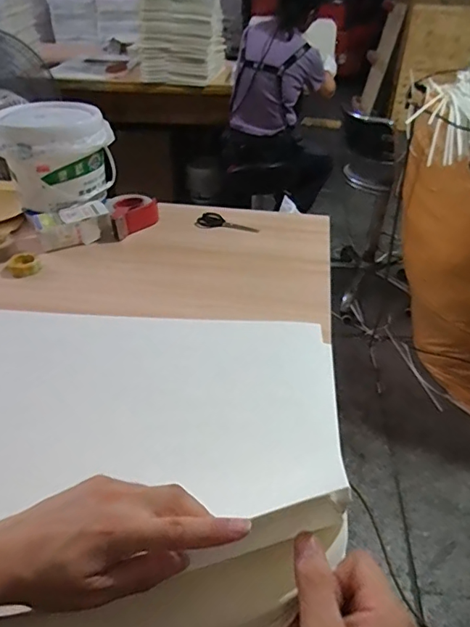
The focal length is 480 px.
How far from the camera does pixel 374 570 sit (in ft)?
1.010

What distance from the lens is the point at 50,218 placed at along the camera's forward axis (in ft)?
3.700

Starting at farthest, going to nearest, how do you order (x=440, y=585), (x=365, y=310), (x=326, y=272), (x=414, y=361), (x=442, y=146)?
1. (x=365, y=310)
2. (x=414, y=361)
3. (x=442, y=146)
4. (x=440, y=585)
5. (x=326, y=272)

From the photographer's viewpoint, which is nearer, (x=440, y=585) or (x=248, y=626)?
(x=248, y=626)

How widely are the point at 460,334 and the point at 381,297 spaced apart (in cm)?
60.9

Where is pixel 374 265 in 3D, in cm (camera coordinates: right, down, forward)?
(66.2, -22.5, 225.7)

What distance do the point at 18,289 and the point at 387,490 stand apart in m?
1.242

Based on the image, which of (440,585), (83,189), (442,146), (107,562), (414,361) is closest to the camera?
(107,562)

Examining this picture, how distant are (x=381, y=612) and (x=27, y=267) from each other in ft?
3.220

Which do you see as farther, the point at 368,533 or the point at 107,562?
the point at 368,533

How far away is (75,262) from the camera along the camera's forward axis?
1.098 meters

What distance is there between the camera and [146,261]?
110.3 cm

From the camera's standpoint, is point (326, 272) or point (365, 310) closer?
point (326, 272)

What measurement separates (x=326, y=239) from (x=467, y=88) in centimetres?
81.7

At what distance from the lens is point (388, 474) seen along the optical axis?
1.568m

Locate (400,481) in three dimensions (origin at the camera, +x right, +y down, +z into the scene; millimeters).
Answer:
(539, 546, 1548)

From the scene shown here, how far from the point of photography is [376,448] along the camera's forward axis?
5.400ft

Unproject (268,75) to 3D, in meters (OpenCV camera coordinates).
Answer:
(0.138, -0.992, 1.988)

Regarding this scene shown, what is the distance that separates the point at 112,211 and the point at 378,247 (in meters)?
1.478

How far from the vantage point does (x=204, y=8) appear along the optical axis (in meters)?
2.283

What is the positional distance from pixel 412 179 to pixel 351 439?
0.916 m

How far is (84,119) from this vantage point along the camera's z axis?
3.754ft

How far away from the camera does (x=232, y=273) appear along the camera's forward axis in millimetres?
1068
